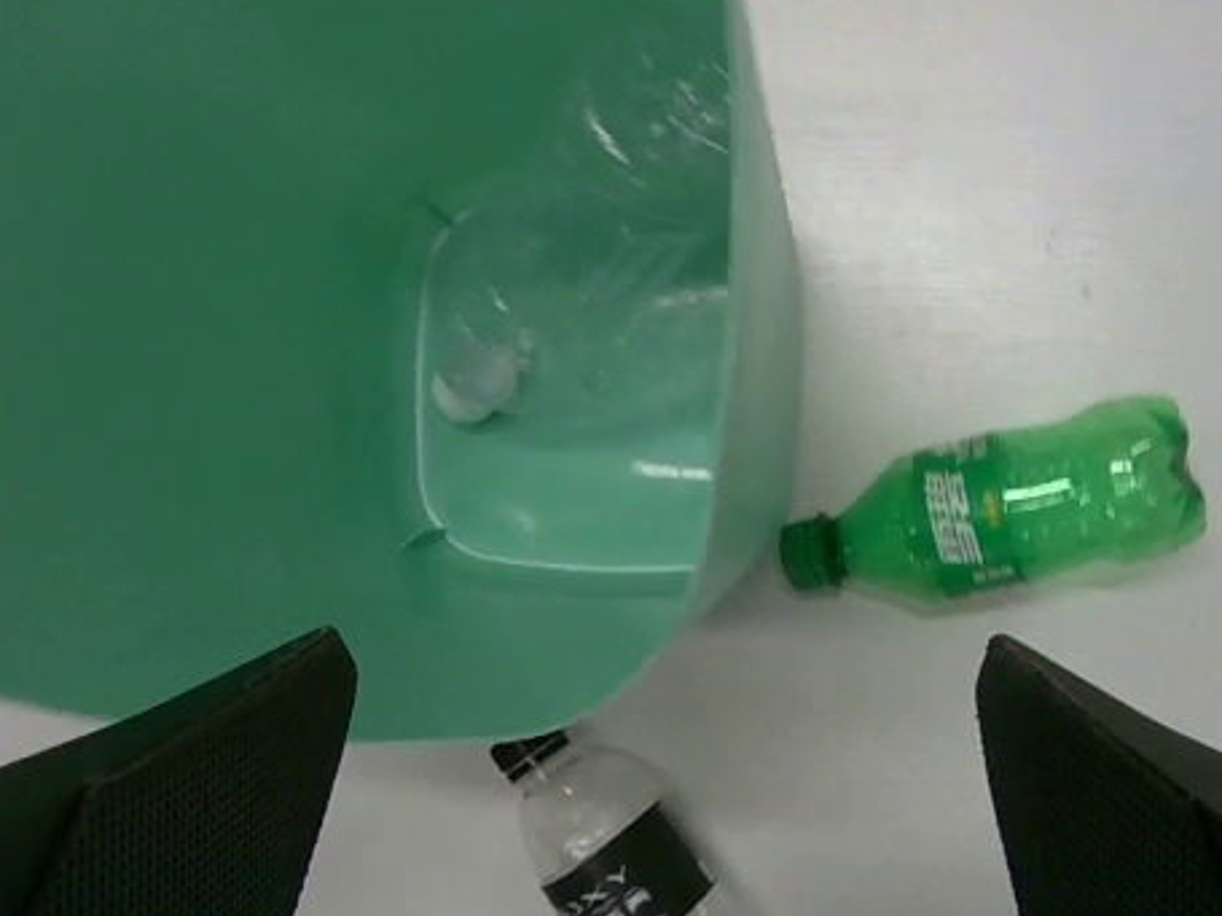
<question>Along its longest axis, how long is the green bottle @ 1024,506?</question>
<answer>0.155 m</answer>
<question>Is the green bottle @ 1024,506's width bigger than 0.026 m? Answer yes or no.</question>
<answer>Yes</answer>
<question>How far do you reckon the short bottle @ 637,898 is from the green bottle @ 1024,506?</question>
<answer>0.214 m</answer>
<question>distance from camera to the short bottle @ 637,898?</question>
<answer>0.418 m</answer>
